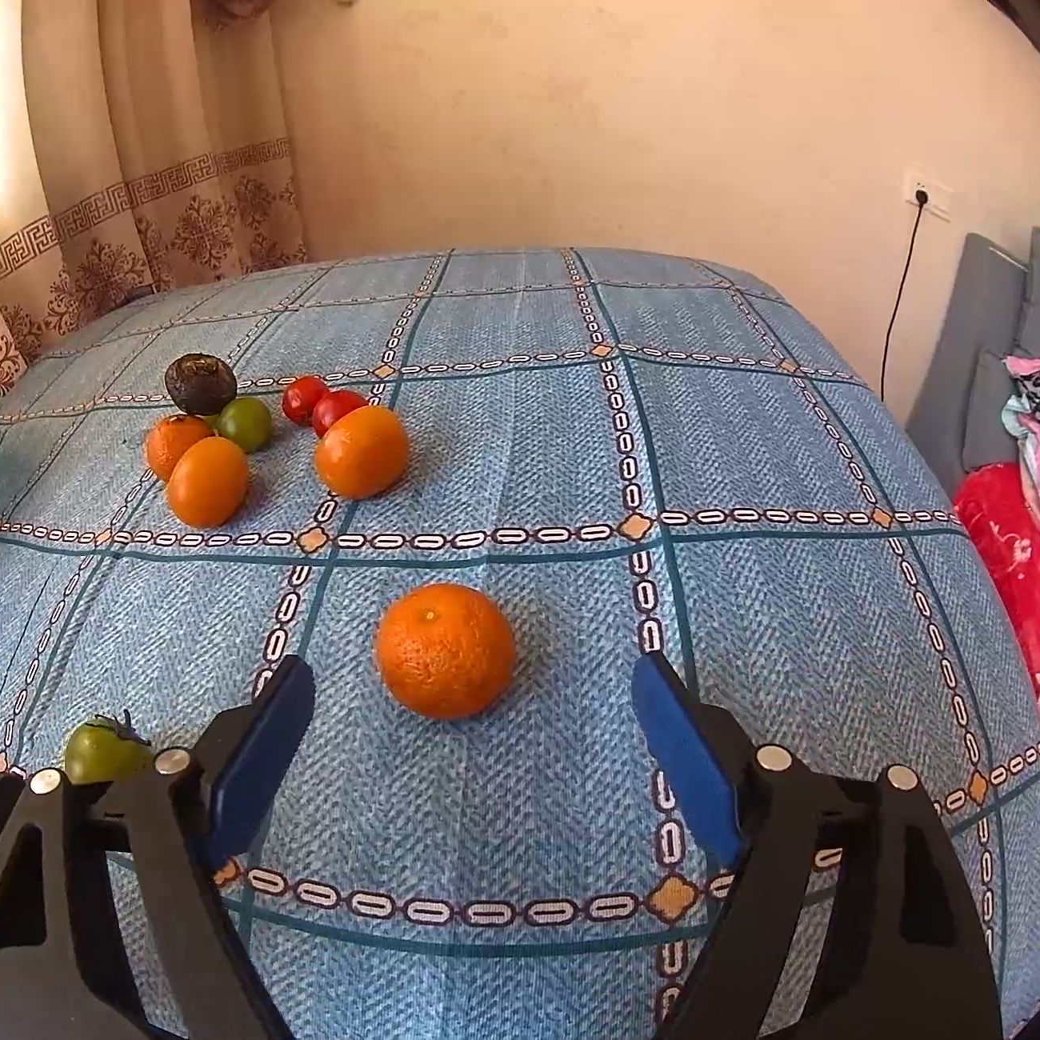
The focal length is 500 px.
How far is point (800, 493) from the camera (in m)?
0.181
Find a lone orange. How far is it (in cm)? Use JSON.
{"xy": [444, 648], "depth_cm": 12.2}
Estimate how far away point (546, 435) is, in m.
0.222
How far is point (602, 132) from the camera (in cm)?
74.2
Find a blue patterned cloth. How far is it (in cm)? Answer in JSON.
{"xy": [758, 448], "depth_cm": 20.2}
